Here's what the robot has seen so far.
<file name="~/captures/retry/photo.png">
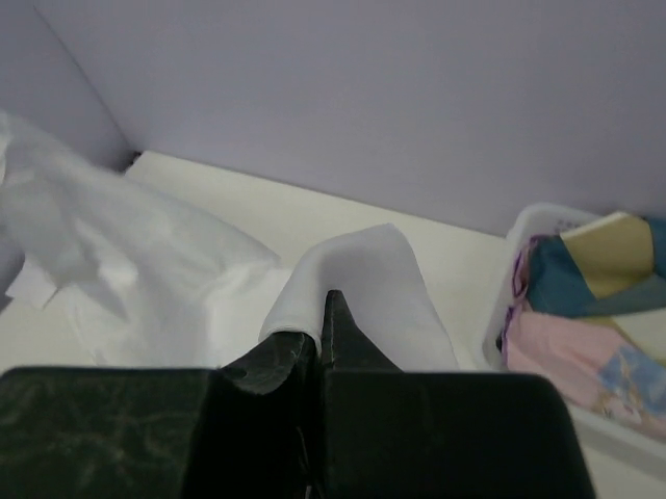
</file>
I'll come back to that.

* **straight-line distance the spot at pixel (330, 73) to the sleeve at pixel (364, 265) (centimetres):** 43.7
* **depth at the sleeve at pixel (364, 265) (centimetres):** 17.2
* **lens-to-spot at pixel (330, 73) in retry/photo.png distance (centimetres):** 53.8
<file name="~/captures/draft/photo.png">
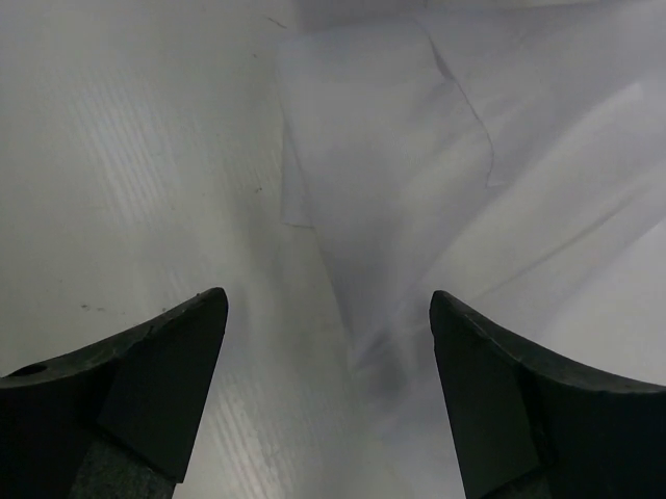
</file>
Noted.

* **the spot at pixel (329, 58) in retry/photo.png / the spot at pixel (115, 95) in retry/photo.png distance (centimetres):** 50.4
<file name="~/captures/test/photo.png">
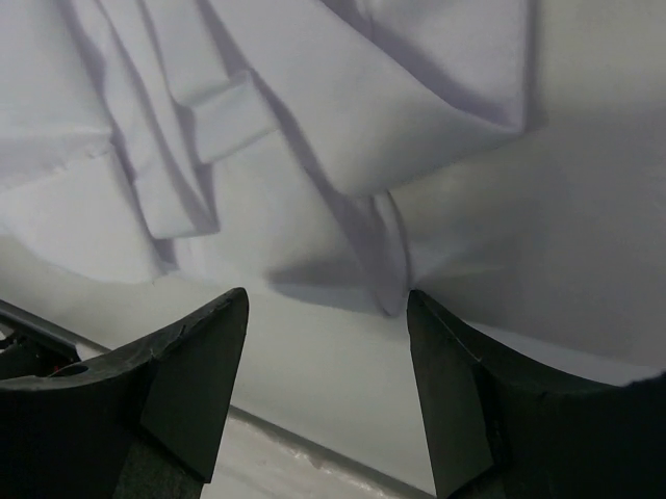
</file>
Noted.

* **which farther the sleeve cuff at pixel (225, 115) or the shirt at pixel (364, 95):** sleeve cuff
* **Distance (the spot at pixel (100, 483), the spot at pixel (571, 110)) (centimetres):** 11.8
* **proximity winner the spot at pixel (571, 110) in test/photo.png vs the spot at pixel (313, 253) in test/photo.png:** spot at pixel (571, 110) in test/photo.png
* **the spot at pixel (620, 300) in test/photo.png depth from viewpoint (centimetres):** 11.1
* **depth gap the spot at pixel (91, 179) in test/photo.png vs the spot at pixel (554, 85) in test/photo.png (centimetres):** 8.6
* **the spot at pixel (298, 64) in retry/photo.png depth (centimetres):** 54.7
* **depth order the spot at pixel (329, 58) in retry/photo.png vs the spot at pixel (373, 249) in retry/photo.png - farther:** spot at pixel (329, 58) in retry/photo.png
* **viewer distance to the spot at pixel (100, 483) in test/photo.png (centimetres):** 6.4
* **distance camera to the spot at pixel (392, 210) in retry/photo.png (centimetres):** 71.5
